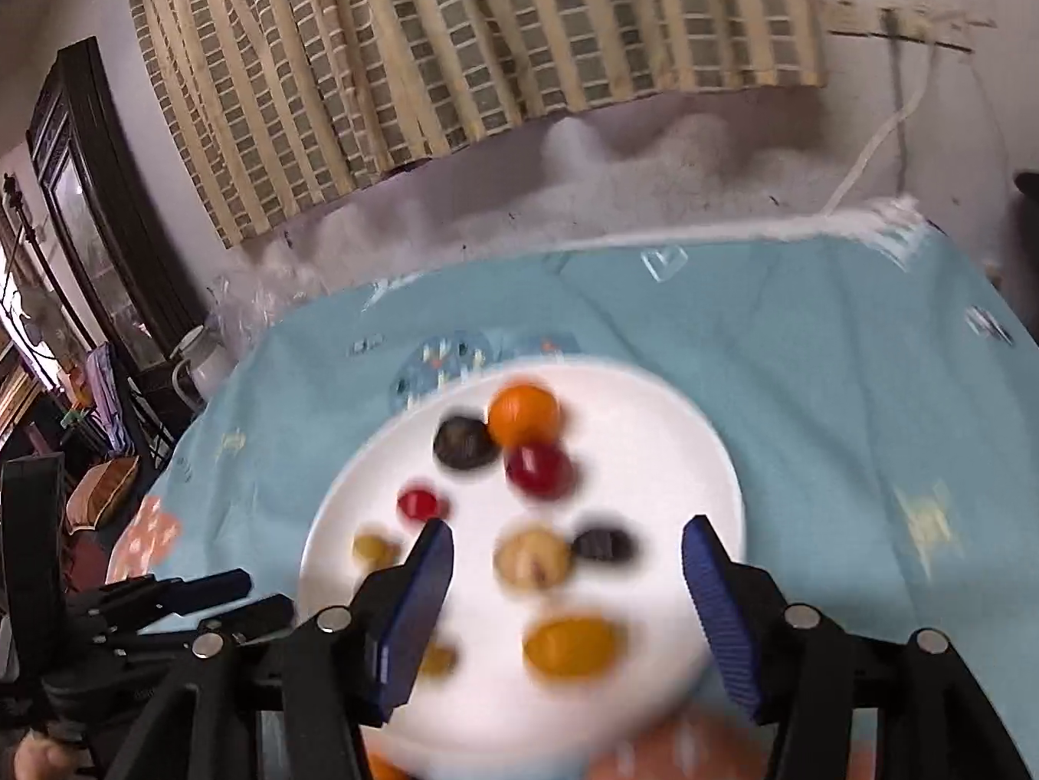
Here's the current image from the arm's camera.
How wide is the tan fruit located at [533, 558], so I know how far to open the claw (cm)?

4.0 cm.

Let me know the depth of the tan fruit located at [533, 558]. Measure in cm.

21.6 cm.

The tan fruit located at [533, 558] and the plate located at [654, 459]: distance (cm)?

8.9 cm.

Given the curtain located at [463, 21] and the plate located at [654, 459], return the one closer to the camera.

The plate.

